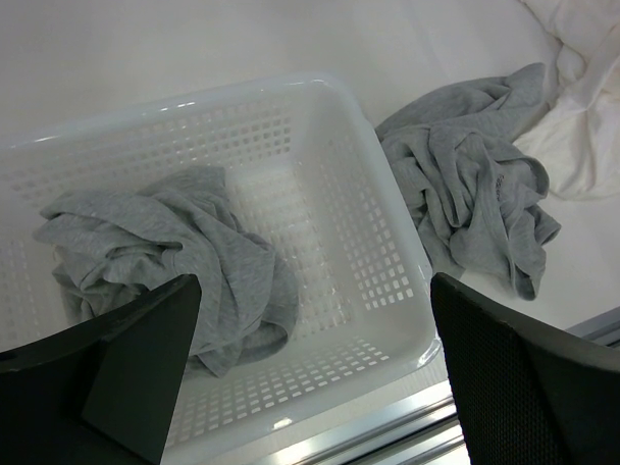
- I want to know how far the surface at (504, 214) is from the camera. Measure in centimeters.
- Roughly 37.1cm from the viewpoint.
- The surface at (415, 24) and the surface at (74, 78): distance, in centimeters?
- I'd say 41.3cm.
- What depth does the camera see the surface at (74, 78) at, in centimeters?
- It's 42.9cm away.
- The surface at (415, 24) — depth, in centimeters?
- It's about 50.9cm away.
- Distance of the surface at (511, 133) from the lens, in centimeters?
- Roughly 45.5cm from the viewpoint.
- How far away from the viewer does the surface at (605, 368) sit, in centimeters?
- The camera is 6.3cm from the surface at (605, 368).
